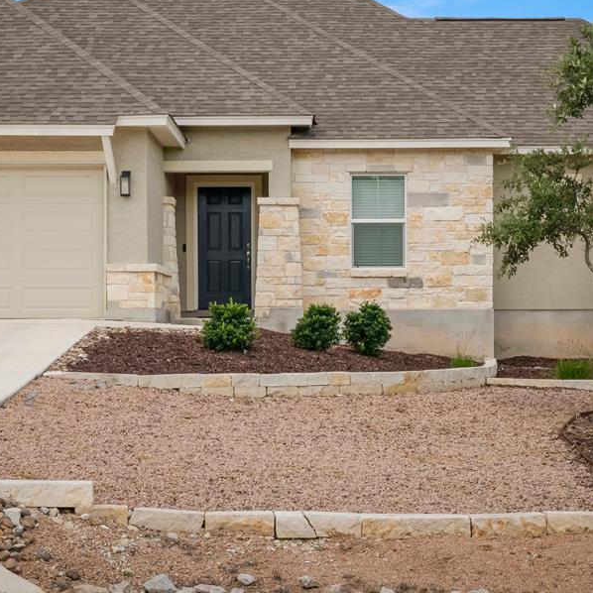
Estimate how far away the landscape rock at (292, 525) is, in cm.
668.8
